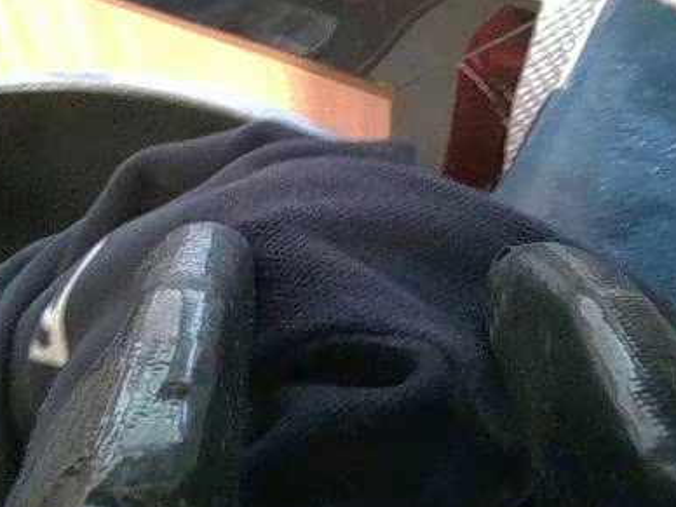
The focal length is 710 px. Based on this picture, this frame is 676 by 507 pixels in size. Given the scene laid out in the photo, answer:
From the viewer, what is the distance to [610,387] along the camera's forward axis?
0.068 m

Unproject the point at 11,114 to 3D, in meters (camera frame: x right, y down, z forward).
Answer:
(-0.100, -0.043, 0.209)

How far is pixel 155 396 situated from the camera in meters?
0.063

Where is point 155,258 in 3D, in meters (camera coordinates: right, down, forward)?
(-0.023, 0.001, 0.089)

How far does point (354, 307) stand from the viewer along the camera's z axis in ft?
0.329

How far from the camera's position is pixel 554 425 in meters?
0.081

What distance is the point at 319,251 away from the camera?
0.346 ft

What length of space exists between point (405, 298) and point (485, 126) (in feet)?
1.250

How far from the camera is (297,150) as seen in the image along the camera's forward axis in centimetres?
13.7

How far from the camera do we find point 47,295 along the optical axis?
20.2 centimetres

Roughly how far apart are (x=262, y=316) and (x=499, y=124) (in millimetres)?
382

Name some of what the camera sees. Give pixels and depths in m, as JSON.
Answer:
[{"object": "dark navy garment", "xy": [344, 227], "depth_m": 0.111}]

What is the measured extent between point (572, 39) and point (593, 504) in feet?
1.005

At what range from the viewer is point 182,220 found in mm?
120

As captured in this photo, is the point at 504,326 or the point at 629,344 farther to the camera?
the point at 504,326

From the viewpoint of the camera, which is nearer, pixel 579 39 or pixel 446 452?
pixel 446 452

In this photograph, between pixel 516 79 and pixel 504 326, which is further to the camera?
pixel 516 79

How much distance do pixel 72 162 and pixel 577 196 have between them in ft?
0.791
